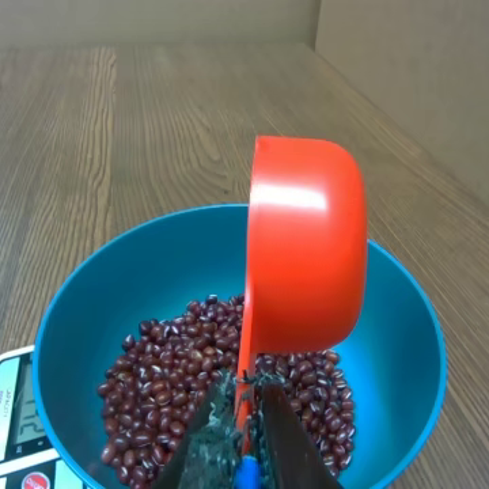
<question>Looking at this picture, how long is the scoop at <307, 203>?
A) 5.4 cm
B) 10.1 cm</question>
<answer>A)</answer>
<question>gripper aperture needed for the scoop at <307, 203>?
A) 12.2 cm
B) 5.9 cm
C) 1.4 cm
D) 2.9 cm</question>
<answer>D)</answer>
